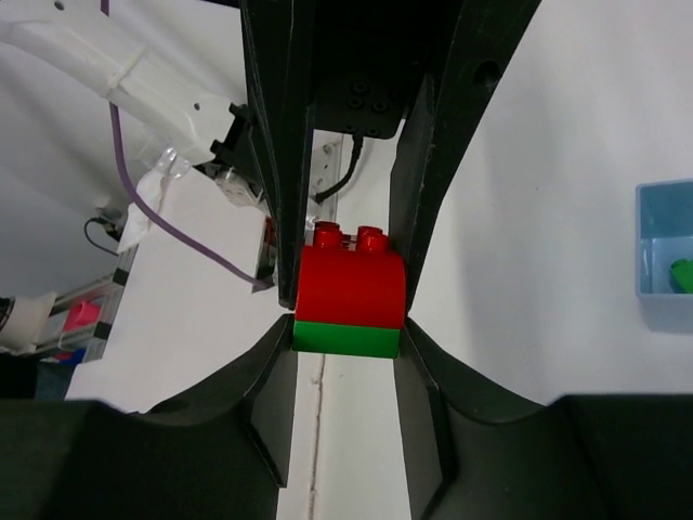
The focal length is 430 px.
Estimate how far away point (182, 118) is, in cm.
39.6
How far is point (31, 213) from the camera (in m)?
1.296
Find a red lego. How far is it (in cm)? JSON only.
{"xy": [352, 275], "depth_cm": 12.8}
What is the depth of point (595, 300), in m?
0.313
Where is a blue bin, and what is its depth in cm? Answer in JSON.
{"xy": [665, 203], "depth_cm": 26.2}
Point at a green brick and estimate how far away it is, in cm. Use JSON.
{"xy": [323, 338], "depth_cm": 12.7}
